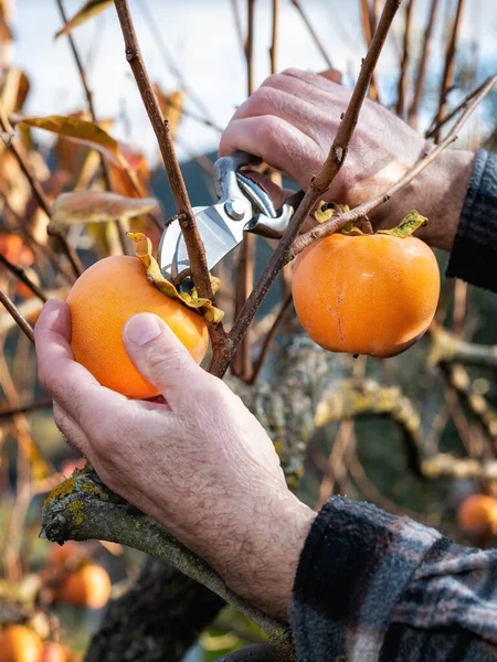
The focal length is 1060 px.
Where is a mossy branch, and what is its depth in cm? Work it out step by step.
Position in the image: (136, 532)
Edges: (54, 490), (288, 631)
Size in pixels = √((288 - 54)² + (631 - 490)²) = 273 px
Physical size ≈ 14.3 cm
Distance from the camera = focal length × physical size / size in pixels = 1060 × 14.3 / 273 = 55.5 cm
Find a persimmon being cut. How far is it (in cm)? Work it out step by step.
Position in the image: (366, 292)
Edges: (293, 295), (439, 289)
Size in pixels = √((439 - 293)² + (295 - 289)²) = 146 px
Physical size ≈ 8.3 cm
Distance from the camera = focal length × physical size / size in pixels = 1060 × 8.3 / 146 = 60.3 cm
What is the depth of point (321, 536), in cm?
53.9
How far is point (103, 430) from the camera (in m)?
0.53
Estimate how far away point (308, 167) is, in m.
0.68
